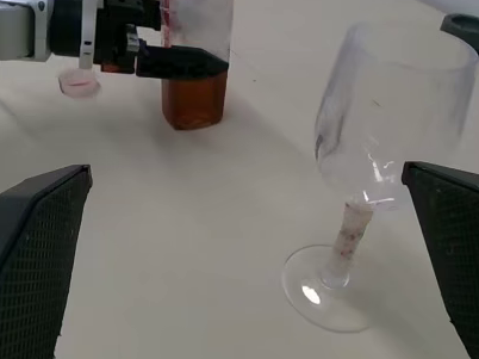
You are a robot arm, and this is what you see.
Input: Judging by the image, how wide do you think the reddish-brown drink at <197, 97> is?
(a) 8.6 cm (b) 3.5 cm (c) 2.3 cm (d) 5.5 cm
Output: d
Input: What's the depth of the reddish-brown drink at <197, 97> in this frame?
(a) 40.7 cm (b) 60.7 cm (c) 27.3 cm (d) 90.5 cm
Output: a
